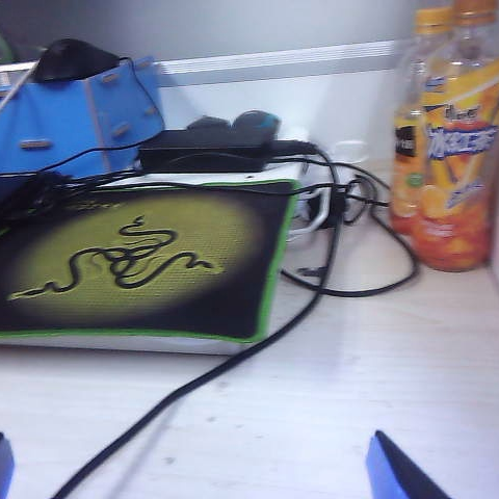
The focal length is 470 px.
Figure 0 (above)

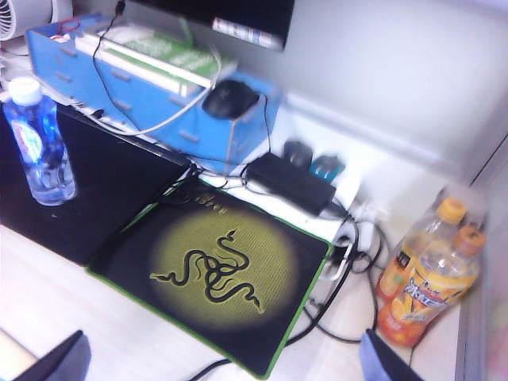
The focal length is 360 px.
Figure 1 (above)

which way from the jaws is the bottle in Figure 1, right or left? Left
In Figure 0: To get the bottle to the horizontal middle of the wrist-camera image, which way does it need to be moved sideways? Left
